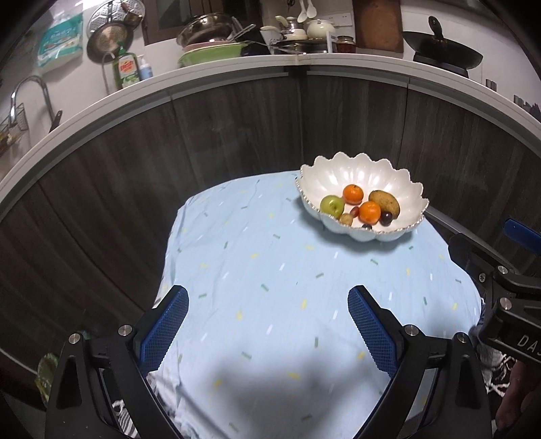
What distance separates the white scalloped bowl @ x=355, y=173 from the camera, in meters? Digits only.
0.483
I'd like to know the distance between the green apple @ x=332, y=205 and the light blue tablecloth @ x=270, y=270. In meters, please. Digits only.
0.165
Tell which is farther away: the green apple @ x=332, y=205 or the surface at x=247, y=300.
green apple @ x=332, y=205
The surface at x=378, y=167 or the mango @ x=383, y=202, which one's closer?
mango @ x=383, y=202
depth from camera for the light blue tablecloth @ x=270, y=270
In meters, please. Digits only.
0.344
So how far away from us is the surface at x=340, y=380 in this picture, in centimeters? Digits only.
20.0
